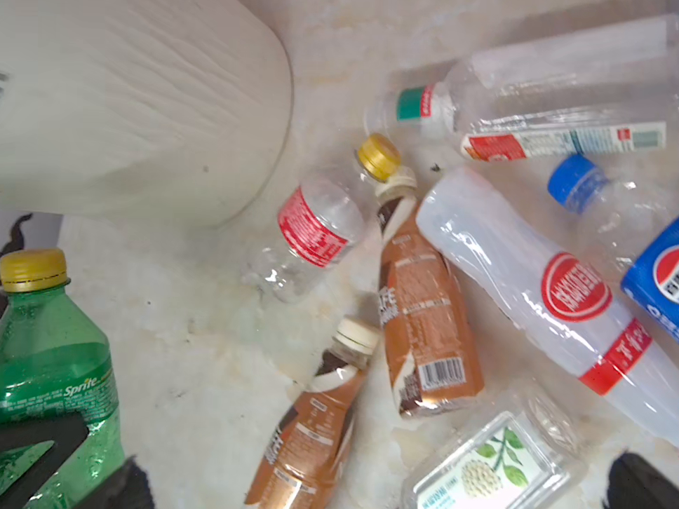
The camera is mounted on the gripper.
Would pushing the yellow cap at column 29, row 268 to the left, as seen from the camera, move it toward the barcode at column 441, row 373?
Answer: no
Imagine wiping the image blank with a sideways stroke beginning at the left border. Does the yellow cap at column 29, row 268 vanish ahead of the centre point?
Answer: yes
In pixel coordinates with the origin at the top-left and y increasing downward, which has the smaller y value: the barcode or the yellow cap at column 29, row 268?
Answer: the yellow cap
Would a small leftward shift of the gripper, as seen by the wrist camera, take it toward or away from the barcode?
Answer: away from
